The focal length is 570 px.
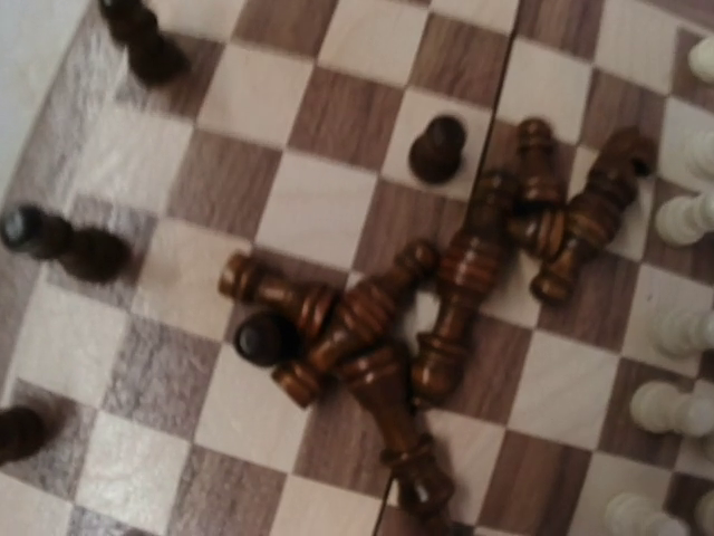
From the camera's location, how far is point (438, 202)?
170 millimetres

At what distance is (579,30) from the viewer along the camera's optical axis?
18.0 cm

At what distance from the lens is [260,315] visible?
144 mm

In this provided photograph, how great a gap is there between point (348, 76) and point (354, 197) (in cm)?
4.0

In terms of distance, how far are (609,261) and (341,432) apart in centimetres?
9.7

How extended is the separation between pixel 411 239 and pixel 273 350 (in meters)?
0.054

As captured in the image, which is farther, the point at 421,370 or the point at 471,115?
the point at 471,115

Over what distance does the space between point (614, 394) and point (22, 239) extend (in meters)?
0.169

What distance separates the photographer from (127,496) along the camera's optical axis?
0.156 meters

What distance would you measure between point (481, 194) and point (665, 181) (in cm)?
7.0

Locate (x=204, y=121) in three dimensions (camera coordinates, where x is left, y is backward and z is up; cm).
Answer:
(4.6, -17.2, 4.6)

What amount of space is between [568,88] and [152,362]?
157 mm

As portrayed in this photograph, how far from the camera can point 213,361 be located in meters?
0.162

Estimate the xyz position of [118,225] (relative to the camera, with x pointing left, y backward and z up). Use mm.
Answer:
(71, -167, 13)

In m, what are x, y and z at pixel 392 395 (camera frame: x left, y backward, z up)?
(-0.011, -0.149, -0.034)

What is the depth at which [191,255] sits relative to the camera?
166mm

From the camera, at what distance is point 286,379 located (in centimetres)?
14.7

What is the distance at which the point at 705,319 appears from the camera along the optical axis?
144 mm

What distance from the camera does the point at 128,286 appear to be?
0.164m
